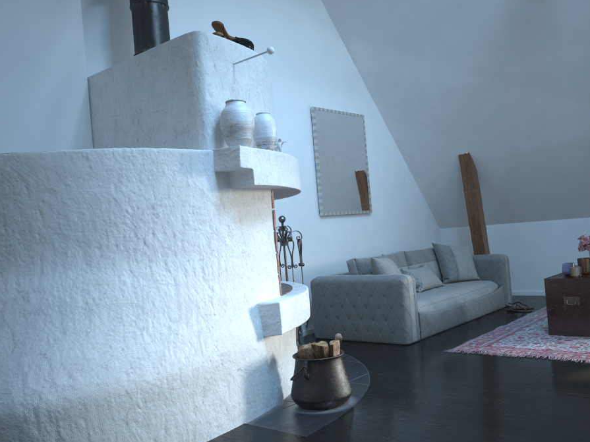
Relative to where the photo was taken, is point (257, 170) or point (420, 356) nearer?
point (257, 170)

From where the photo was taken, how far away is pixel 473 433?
2.88 m

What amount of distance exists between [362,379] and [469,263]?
3.11m

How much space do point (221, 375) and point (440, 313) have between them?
292cm

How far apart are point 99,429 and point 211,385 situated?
660 millimetres

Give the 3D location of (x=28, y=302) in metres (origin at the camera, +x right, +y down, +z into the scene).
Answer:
(-1.30, 0.40, 2.86)

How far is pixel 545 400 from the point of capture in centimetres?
328

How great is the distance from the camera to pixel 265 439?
306 centimetres

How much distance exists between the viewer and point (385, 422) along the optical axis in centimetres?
315

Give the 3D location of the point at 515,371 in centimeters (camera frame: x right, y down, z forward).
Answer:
(151, 103, 395)

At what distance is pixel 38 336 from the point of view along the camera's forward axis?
276cm

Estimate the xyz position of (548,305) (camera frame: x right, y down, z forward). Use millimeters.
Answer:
(2184, 728, 5000)

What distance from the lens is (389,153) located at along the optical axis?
748 centimetres

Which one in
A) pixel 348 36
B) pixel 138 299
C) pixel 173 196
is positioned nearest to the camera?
pixel 138 299

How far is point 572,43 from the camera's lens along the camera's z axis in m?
5.68

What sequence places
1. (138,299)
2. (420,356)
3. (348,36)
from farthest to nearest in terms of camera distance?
(348,36) > (420,356) > (138,299)

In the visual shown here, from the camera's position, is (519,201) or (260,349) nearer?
(260,349)

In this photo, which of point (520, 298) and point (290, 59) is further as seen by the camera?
point (520, 298)

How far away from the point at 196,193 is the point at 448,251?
13.8 feet

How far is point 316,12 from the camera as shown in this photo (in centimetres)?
656

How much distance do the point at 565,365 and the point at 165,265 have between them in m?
2.80

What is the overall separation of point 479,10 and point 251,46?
120 inches

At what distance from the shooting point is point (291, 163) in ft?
13.0
